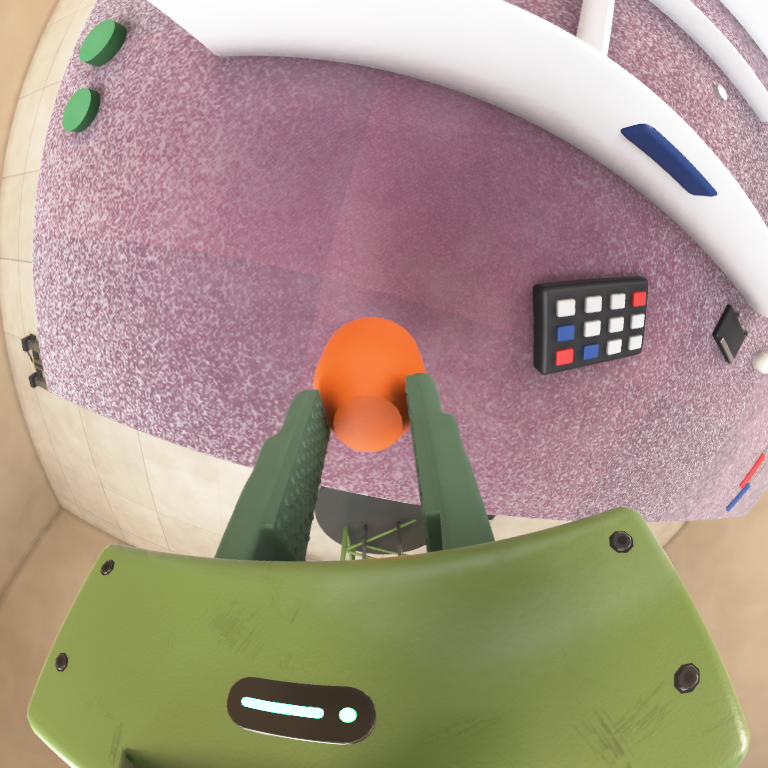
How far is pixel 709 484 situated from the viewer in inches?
15.61

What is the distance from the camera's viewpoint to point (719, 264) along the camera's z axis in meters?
0.216

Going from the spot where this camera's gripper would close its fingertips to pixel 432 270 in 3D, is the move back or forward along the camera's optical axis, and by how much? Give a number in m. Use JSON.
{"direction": "forward", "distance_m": 0.098}

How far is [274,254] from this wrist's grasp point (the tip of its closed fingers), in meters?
0.160

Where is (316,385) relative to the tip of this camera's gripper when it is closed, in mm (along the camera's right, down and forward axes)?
(-24, -2, 4)

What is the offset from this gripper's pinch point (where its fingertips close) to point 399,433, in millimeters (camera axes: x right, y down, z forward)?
(14, 17, -13)

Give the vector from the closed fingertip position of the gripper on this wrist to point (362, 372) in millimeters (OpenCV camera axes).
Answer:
(-1, -8, -15)

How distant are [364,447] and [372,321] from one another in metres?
0.065

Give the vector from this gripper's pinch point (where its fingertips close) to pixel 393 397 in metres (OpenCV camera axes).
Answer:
(0.011, 0.002, -0.018)

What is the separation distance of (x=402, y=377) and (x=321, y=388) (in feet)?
0.117

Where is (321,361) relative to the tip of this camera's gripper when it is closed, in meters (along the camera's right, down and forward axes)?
(-0.021, -0.013, 0.003)

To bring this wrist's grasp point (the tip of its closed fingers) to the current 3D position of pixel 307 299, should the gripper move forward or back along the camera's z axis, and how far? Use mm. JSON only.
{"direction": "forward", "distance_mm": 108}

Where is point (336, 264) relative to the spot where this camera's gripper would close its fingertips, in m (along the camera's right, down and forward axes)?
(-0.029, -0.096, 0.095)

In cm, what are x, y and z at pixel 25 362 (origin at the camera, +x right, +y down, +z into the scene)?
(-206.0, -12.4, 106.0)

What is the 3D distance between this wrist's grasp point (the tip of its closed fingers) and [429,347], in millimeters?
140

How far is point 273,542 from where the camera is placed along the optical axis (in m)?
0.072

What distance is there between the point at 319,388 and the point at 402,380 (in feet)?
0.124

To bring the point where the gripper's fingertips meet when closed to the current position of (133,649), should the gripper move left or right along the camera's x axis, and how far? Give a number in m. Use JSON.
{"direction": "left", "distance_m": 0.032}

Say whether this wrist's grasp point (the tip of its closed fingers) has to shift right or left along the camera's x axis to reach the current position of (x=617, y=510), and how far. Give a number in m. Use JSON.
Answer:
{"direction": "right", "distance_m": 0.046}

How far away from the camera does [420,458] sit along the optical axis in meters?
0.083
